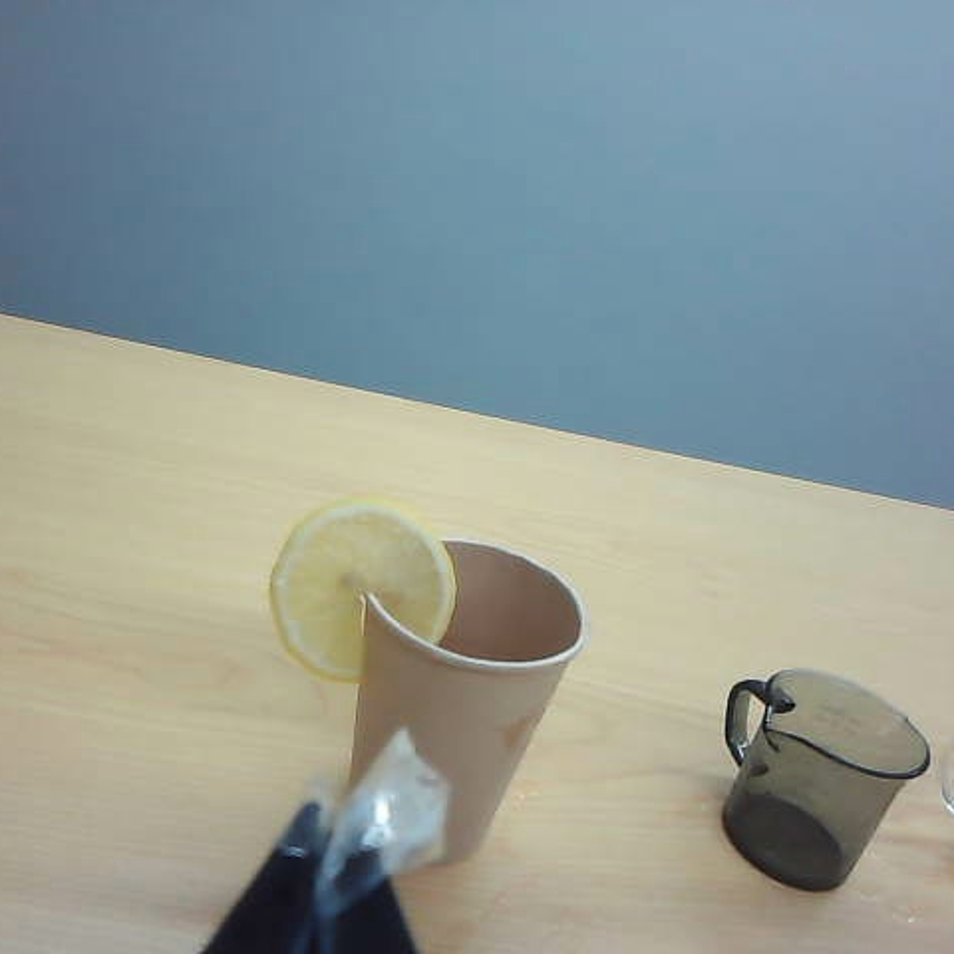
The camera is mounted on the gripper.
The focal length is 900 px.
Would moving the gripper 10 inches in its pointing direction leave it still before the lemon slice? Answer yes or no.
no

